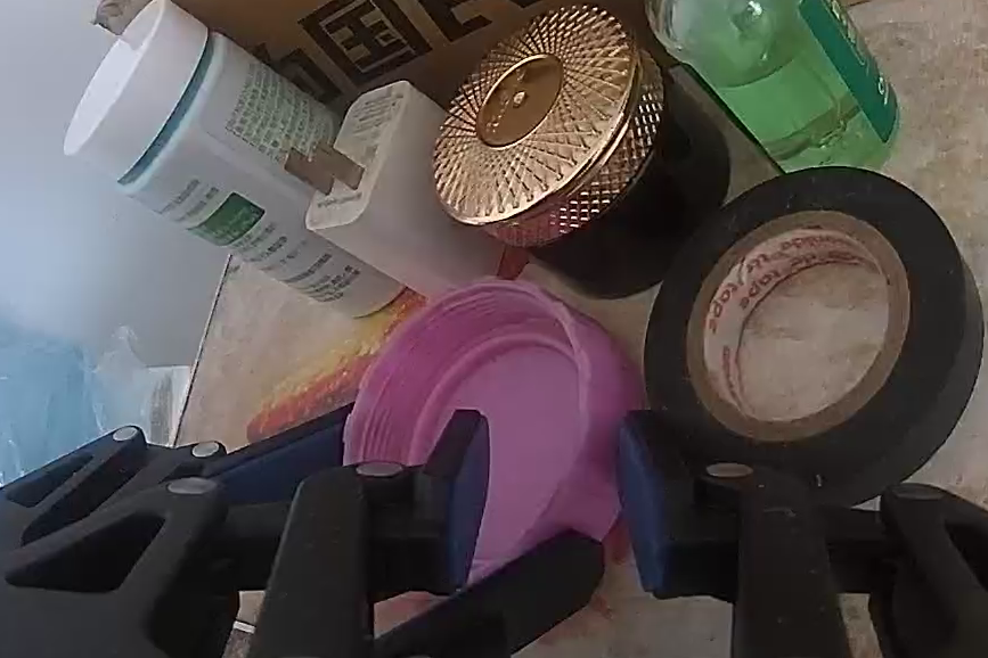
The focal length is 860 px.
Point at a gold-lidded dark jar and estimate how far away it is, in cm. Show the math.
Location: (571, 149)
Endpoints: (511, 244), (655, 64)
Size in pixels = sqrt((655 - 511)^2 + (244 - 64)^2) = 231 px
Physical size: about 4.9 cm
Distance from the camera = focal length * physical size / size in pixels = 860 * 4.9 / 231 = 18.2 cm
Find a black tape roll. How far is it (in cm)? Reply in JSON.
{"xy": [856, 447], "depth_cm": 13.6}
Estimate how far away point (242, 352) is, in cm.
31.6
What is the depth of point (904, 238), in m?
0.143
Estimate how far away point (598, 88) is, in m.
0.173
